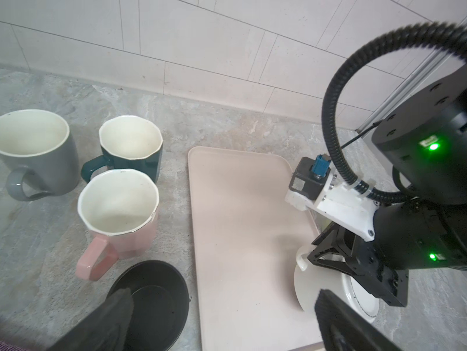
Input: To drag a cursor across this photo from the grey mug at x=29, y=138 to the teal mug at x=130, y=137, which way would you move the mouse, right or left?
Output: right
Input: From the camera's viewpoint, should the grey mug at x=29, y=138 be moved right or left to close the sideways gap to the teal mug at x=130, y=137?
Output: right
